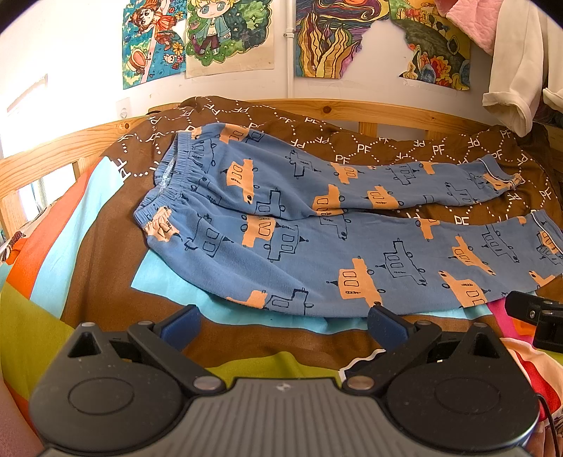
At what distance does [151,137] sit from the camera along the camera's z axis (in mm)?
372

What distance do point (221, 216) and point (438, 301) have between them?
0.276m

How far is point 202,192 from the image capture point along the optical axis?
0.349m

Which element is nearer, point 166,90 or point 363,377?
point 363,377

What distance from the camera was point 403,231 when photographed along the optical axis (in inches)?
14.18

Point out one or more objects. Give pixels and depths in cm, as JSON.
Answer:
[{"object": "colourful patchwork blanket", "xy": [81, 246], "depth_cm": 19.0}]

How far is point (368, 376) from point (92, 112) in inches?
45.69

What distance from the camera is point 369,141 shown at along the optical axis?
1.977 feet

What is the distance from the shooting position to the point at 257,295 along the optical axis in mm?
248

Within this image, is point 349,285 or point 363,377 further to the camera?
point 349,285

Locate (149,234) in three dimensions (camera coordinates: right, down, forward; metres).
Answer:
(-0.153, -0.008, 0.258)

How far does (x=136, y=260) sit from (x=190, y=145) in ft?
0.724

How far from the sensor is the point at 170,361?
0.067m

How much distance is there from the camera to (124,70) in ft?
2.093

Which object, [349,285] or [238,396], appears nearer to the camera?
[238,396]

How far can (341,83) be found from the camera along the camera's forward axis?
2.100ft

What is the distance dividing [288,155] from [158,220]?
0.272 m

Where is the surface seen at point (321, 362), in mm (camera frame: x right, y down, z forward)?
(25, 97, 194)
